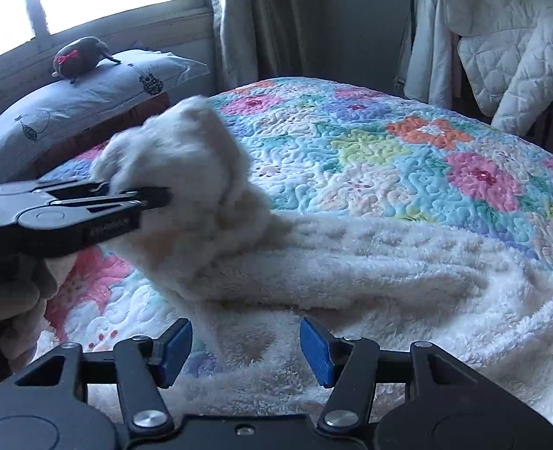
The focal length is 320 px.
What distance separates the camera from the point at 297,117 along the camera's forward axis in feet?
2.26

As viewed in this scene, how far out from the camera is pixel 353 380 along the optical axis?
69 mm

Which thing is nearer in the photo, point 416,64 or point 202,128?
point 202,128

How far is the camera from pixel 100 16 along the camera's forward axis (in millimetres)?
896

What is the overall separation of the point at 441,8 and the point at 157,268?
40.59 inches

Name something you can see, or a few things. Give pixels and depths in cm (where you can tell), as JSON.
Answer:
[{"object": "quilted jacket", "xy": [509, 46]}, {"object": "bed", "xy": [401, 146], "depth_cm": 55.3}, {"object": "fluffy white garment", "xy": [401, 281], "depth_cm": 26.8}]

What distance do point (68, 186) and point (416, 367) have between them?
252 millimetres

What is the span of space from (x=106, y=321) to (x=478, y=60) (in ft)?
3.63

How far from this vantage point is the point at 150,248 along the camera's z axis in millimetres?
255

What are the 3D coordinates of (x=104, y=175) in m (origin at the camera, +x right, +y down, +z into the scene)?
(-0.140, -0.044, 0.239)

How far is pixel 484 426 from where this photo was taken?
0.05 m

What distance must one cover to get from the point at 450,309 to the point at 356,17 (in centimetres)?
141.6

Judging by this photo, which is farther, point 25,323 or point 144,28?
point 144,28

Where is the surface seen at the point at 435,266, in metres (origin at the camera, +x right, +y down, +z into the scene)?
(0.153, 0.036, 0.282)

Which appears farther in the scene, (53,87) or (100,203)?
(53,87)

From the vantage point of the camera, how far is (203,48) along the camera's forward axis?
1190 millimetres

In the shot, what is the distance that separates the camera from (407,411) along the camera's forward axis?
55mm

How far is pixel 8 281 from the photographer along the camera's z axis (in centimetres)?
13.8
